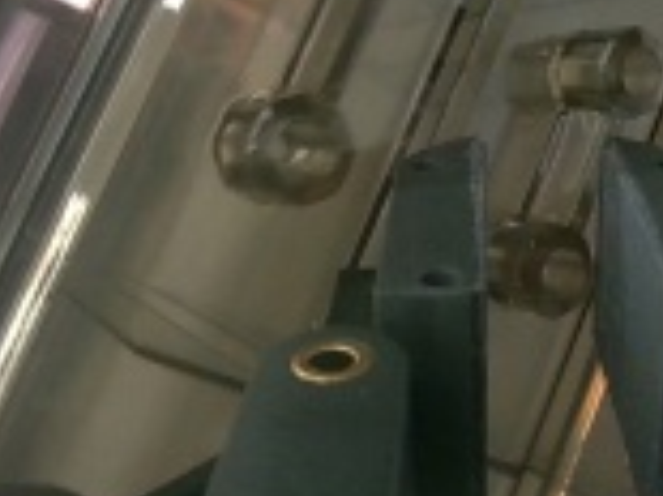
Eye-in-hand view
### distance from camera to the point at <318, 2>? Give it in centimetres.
9.7 cm.

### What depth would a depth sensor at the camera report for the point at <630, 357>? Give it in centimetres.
Somewhere near 8.6 cm.

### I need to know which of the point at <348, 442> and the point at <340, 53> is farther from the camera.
The more distant is the point at <340, 53>.

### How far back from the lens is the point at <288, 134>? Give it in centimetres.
The depth is 9.0 cm.

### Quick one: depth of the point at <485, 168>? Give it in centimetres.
It's roughly 10.1 cm from the lens.

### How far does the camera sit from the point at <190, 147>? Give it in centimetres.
The depth is 9.5 cm.

